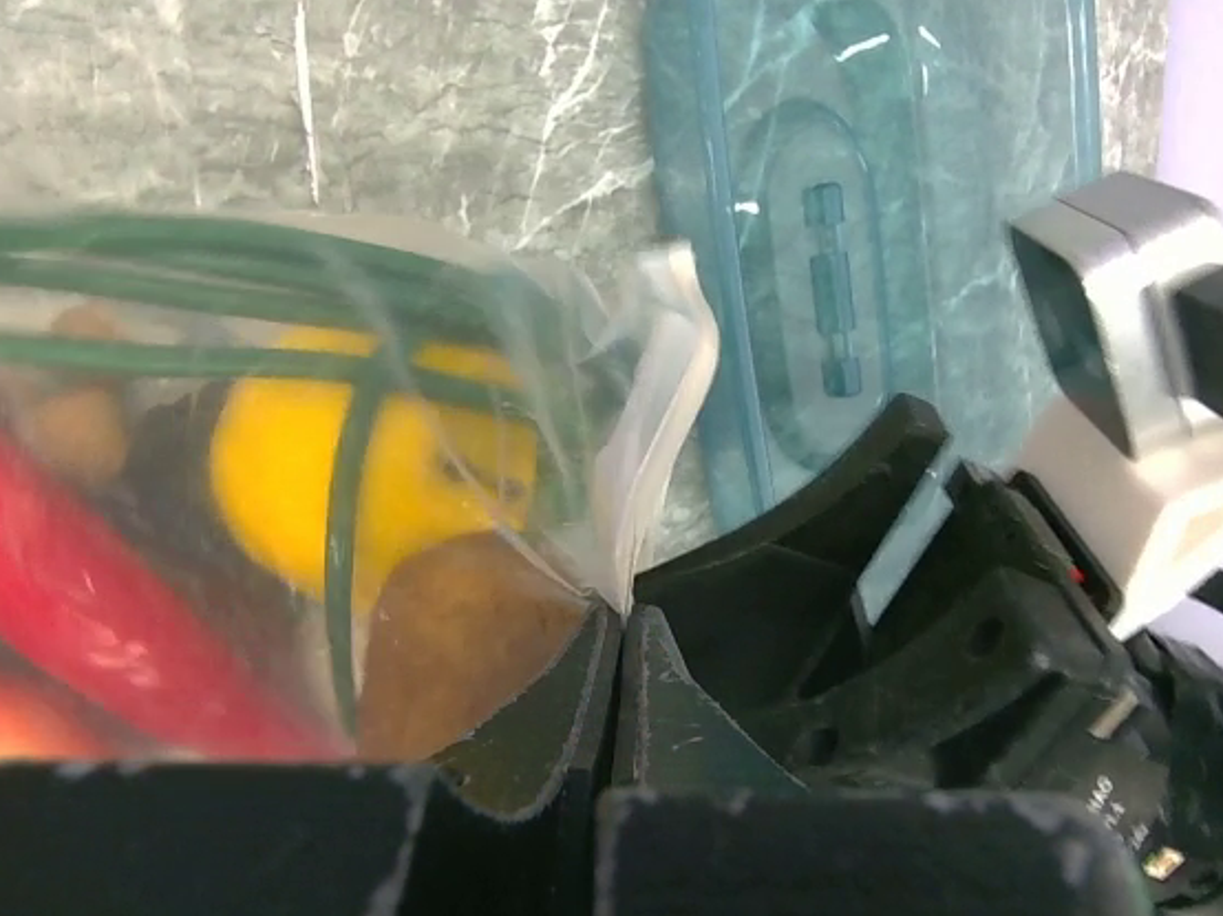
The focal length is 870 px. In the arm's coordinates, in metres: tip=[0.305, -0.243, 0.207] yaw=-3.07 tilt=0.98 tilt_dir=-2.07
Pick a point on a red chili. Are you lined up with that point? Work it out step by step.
Red chili: pixel (54, 581)
Going straight down, the gripper lands at: (341, 534)
Offset right in the image ≈ -0.074 m
Offset up in the image ≈ -0.011 m
Image right, in the arm's axes = (cos(yaw), sin(yaw)) = (cos(-3.07), sin(-3.07)) = (-0.997, -0.072)
Image up, in the arm's axes = (-sin(yaw), cos(yaw)) = (0.072, -0.997)
Move = offset right · image right + offset up · image up = -0.074 · (-0.997, -0.072) + (-0.011) · (0.072, -0.997) = (0.073, 0.016) m
Goal = tip + move = (0.305, -0.243) + (0.073, 0.016) = (0.378, -0.227) m
Distance to move = √(0.073² + 0.016²) = 0.075 m
Lined up (within 0.02 m)? 0.075 ≥ 0.02, so no
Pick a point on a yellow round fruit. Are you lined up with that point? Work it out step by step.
Yellow round fruit: pixel (283, 440)
Going straight down, the gripper lands at: (341, 534)
Offset right in the image ≈ -0.012 m
Offset up in the image ≈ 0.029 m
Image right, in the arm's axes = (cos(yaw), sin(yaw)) = (cos(-3.07), sin(-3.07)) = (-0.997, -0.072)
Image up, in the arm's axes = (-sin(yaw), cos(yaw)) = (0.072, -0.997)
Move = offset right · image right + offset up · image up = -0.012 · (-0.997, -0.072) + 0.029 · (0.072, -0.997) = (0.014, -0.028) m
Goal = tip + move = (0.305, -0.243) + (0.014, -0.028) = (0.319, -0.271) m
Distance to move = √(0.014² + (-0.028)²) = 0.031 m
Lined up (within 0.02 m)? 0.031 ≥ 0.02, so no
